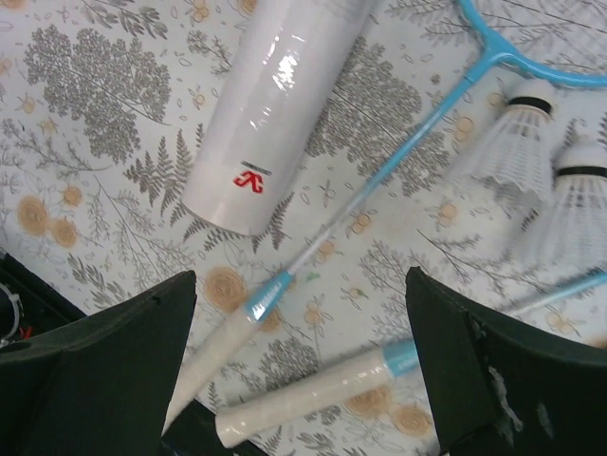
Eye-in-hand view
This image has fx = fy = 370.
Relative to the jaws, the side-to-side position of the red logo at (249, 178) is 3.3 cm left.
From the fingertips, the distance to the white shuttlecock tube at (296, 43) comes to 15.1 cm.
Looking down the gripper's axis, the fingertips are behind the red logo at (249, 178) by 9.7 cm.
